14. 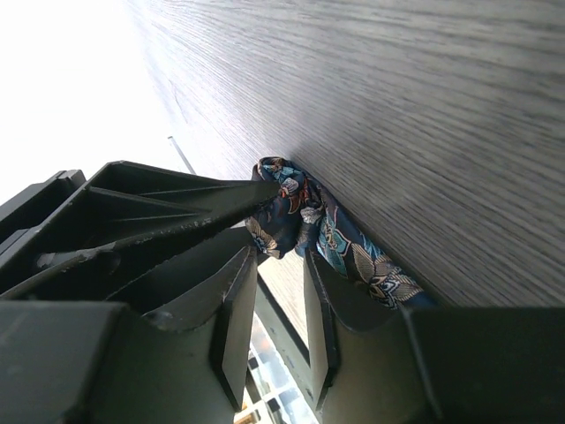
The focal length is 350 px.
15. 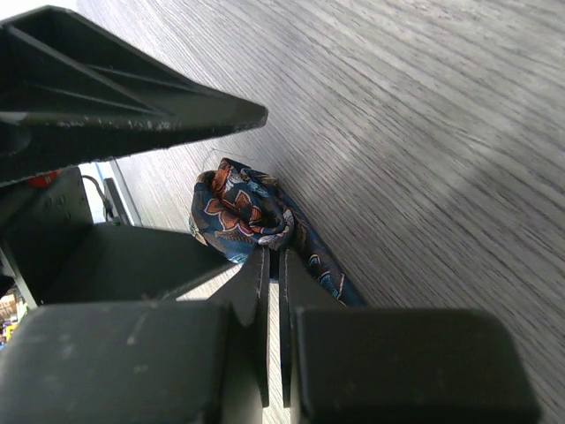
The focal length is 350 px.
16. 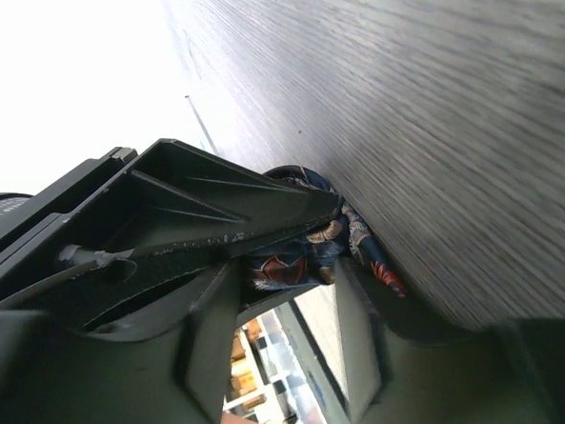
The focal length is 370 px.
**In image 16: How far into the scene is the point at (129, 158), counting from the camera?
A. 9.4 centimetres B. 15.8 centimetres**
B

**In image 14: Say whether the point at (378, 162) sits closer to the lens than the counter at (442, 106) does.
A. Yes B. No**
B

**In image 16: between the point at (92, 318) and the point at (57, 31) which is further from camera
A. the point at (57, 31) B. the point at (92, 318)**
A

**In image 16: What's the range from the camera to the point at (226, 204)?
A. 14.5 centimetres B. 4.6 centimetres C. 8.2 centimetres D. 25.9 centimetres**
A

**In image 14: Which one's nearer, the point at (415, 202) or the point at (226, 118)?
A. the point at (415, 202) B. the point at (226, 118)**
A

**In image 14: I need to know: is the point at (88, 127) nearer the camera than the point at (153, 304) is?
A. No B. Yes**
A

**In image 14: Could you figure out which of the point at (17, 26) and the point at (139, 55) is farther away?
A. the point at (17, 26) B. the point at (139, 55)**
B

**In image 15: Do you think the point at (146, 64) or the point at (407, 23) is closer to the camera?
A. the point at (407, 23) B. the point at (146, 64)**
A

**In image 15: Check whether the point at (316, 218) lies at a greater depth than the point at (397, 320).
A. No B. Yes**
B

